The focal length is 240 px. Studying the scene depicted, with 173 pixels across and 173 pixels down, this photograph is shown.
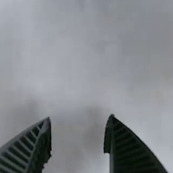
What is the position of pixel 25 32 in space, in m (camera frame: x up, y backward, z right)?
(0.037, -0.163, -0.041)

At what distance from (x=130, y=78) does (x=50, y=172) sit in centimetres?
7.6

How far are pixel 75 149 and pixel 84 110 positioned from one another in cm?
2.4

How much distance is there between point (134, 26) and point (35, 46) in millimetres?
64

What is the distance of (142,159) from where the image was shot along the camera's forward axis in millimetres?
87

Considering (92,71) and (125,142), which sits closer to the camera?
(125,142)

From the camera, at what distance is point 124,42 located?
152mm

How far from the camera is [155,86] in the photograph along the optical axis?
14.7cm

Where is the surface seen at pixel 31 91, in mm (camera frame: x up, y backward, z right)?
(-4, -159, -36)

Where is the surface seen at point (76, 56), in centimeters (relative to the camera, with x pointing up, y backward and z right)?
(1.9, -15.6, -0.6)

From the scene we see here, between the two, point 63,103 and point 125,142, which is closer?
point 125,142

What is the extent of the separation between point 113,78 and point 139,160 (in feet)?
0.233

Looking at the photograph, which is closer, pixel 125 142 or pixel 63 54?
pixel 125 142

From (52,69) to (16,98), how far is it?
0.100 feet

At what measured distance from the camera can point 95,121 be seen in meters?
0.151

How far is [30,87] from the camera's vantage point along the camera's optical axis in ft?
0.522

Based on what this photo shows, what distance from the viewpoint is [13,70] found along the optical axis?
162mm

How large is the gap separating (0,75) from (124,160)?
109mm

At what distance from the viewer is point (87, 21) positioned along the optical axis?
15.6cm

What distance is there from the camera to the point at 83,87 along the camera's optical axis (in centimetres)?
15.4

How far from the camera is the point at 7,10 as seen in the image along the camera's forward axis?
0.166 meters
